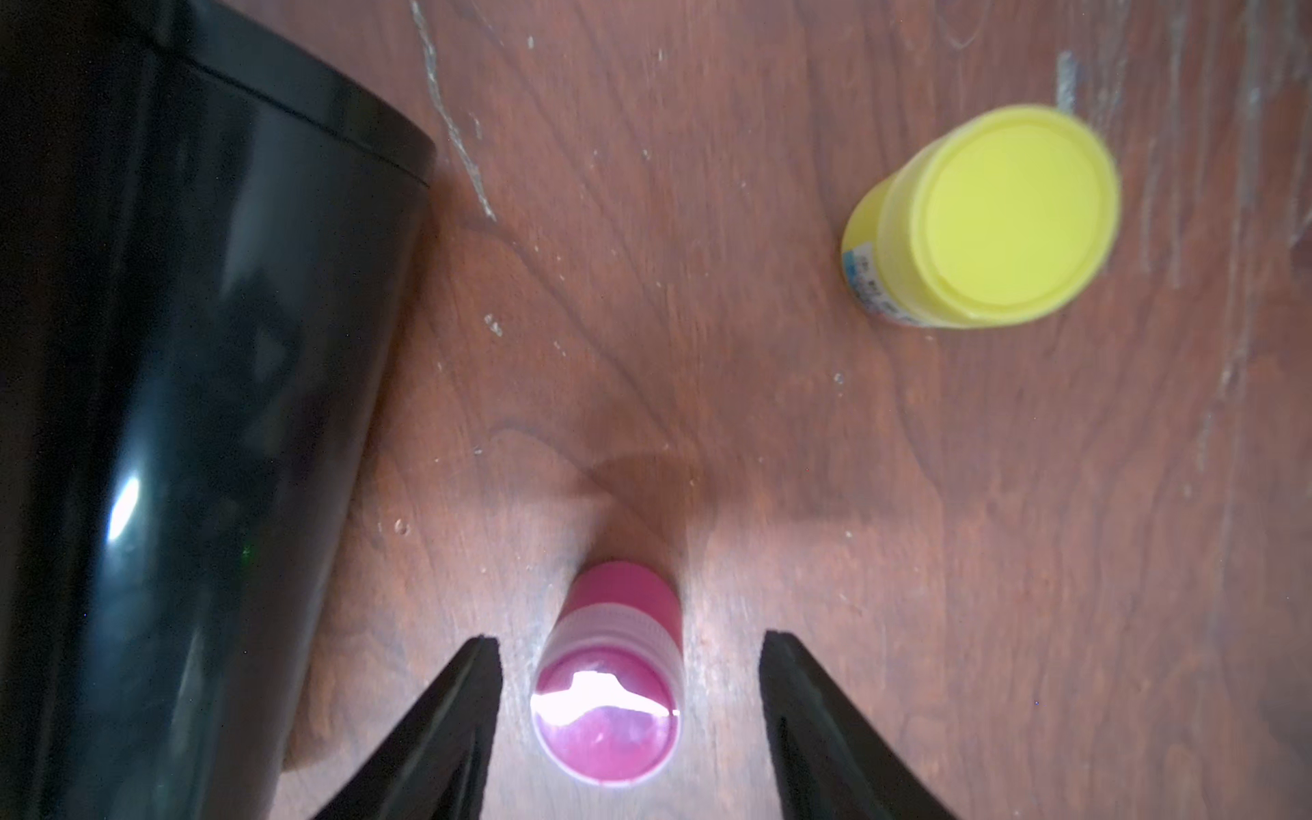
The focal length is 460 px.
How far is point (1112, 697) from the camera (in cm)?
12.0
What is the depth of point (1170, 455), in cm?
11.1
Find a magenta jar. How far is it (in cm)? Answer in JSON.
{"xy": [608, 690], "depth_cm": 9.1}
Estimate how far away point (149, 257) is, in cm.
7.4
